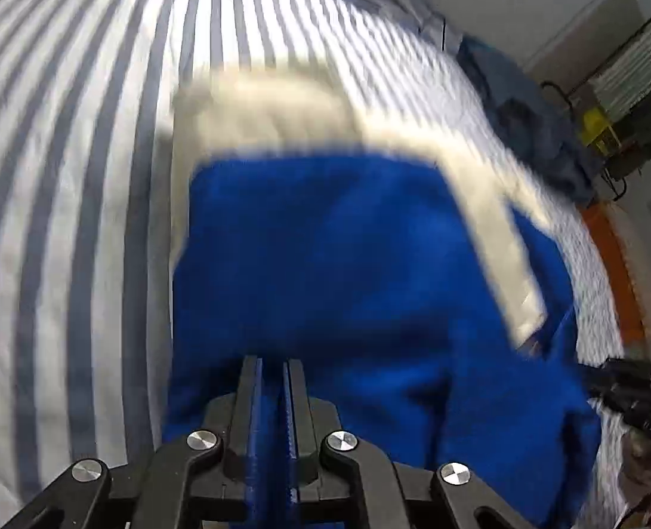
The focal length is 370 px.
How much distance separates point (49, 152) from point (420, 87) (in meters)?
0.378

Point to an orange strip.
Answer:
(616, 270)

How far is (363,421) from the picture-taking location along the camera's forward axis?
0.387ft

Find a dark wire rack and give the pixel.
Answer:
(649, 102)

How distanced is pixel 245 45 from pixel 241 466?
11.02 inches

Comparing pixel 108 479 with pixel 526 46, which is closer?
pixel 108 479

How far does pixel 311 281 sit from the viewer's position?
0.126 meters

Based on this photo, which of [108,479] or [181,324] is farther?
[181,324]

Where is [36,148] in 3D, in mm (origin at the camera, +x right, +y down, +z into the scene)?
(-127, -55, 122)

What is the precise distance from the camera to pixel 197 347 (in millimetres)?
110

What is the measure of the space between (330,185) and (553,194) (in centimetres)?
49.1

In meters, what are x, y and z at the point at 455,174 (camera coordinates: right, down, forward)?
(0.080, -0.054, 0.209)

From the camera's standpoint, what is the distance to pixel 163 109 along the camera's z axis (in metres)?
0.173

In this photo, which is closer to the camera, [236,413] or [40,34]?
[236,413]

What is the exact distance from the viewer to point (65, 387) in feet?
0.316

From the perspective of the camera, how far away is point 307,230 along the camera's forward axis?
0.434ft

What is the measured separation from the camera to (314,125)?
0.168 m

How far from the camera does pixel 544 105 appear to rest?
490mm

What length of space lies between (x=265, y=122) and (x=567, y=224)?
1.613ft
